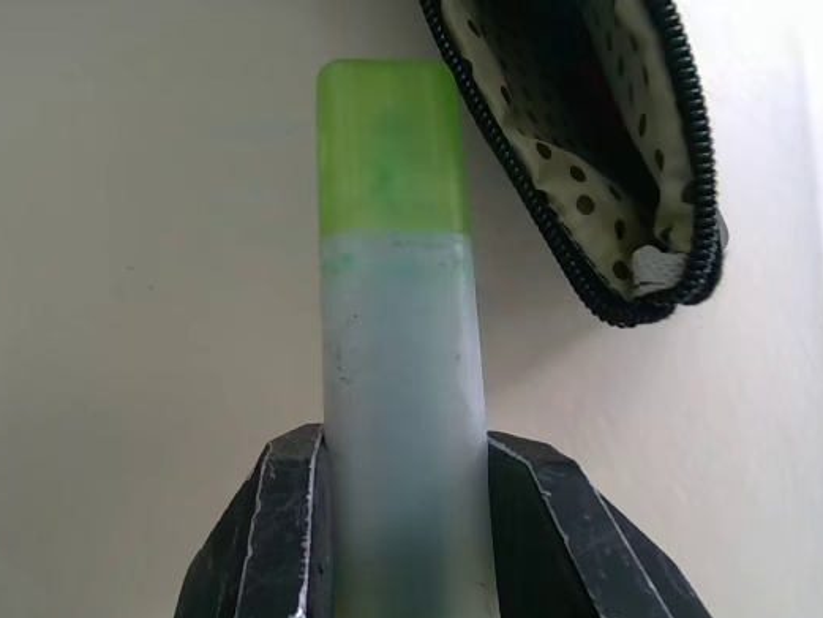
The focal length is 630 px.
**Question:** Does the light-green cap fit in 5 cm of space side to side? Write 1 for yes and 0 for no.
**Answer:** 1

**Question:** Can you tell how far the light-green cap is from the camera?
**Answer:** 9.4 cm

